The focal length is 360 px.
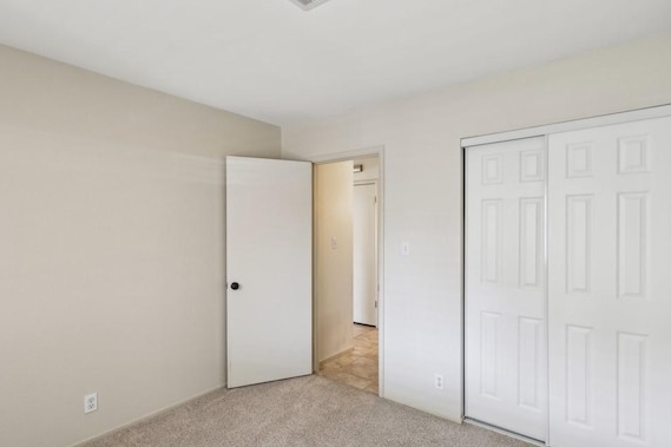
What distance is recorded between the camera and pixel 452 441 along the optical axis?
90.1 inches

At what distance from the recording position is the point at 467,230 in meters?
2.55

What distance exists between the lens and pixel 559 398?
7.03 ft

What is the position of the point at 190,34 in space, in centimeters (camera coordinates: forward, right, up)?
(196, -77, 100)

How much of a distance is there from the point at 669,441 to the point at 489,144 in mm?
1950

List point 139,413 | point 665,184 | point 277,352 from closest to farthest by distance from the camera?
1. point 665,184
2. point 139,413
3. point 277,352

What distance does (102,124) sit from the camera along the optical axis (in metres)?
2.47

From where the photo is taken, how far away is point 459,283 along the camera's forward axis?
99.5 inches

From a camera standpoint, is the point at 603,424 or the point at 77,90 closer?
the point at 603,424

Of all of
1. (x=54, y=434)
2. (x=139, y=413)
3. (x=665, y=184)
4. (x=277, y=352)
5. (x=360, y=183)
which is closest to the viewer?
(x=665, y=184)

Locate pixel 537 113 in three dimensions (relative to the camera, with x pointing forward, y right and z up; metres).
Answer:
(2.25, 1.28, 0.69)

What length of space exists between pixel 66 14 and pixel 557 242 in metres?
2.92

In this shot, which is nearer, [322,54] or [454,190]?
[322,54]

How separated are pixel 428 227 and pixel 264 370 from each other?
1.96 m

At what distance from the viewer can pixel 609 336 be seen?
1.99 meters

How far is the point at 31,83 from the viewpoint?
2.18 meters

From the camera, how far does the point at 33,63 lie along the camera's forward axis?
2187 mm

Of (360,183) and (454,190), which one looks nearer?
(454,190)

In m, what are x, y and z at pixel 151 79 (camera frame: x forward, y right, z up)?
(2.56, -1.28, 1.00)

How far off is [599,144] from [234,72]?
7.55 feet

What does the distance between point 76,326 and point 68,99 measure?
143 centimetres

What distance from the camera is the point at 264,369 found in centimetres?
324

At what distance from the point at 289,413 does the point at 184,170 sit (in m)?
2.07
